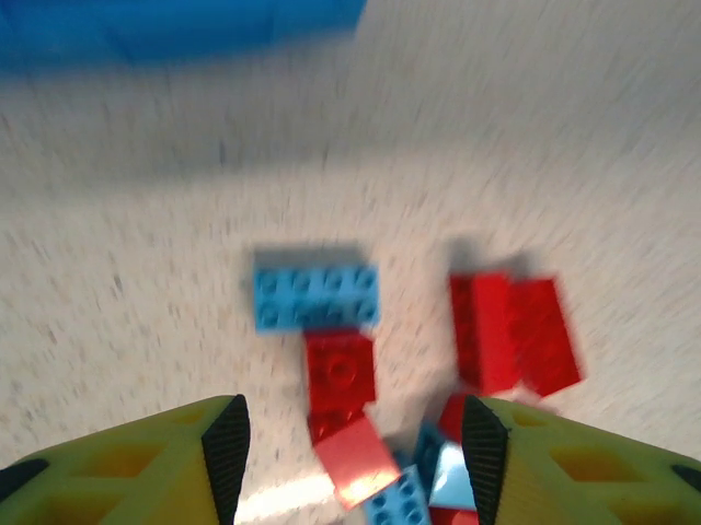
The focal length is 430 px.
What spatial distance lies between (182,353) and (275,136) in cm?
12.6

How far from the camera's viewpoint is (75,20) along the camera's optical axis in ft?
0.534

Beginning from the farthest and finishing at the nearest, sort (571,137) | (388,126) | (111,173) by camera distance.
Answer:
(571,137) → (388,126) → (111,173)

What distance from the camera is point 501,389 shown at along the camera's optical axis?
22.2cm

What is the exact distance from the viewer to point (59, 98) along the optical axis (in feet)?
0.695

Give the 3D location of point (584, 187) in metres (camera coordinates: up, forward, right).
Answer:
(0.047, 0.267, 0.148)

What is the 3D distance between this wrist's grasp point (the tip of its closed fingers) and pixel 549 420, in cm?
3.9

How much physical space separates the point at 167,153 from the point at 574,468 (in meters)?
0.221

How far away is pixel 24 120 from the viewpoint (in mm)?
209

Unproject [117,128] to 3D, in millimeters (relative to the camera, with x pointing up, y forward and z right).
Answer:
(69, 217, -119)

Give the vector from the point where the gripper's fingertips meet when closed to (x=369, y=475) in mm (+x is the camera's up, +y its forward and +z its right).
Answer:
(-71, 115, 8)

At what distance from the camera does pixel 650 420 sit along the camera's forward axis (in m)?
0.275

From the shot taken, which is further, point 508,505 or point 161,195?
point 161,195

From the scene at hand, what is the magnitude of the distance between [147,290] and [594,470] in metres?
0.209

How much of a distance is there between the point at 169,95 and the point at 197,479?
0.209 metres

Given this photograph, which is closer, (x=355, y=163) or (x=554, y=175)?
(x=355, y=163)

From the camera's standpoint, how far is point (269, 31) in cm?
19.7

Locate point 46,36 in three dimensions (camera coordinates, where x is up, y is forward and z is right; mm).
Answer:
(88, 165, -119)

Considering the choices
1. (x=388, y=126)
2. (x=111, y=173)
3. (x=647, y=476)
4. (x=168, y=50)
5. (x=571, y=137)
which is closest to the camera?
(x=647, y=476)

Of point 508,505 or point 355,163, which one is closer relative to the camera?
point 508,505

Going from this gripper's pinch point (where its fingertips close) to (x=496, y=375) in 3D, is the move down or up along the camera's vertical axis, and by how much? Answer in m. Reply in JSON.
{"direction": "down", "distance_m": 0.025}

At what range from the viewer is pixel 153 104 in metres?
0.220

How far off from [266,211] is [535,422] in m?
0.183

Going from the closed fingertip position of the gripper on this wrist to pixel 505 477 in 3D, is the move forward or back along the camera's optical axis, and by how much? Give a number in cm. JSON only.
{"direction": "back", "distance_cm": 2.1}

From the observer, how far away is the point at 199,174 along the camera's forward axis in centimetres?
22.4

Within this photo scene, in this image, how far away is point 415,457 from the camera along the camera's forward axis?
24.3 centimetres

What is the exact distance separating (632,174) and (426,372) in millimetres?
186
